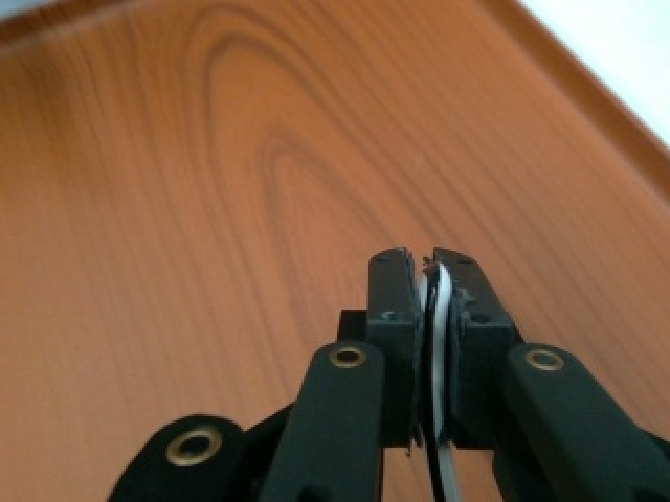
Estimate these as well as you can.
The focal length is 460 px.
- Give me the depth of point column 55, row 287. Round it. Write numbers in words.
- Eighteen centimetres
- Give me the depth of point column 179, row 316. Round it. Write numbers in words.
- Sixteen centimetres
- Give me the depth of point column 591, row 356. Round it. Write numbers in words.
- Thirteen centimetres
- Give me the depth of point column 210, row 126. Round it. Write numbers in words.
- Twenty centimetres
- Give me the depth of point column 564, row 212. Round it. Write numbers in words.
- Fifteen centimetres
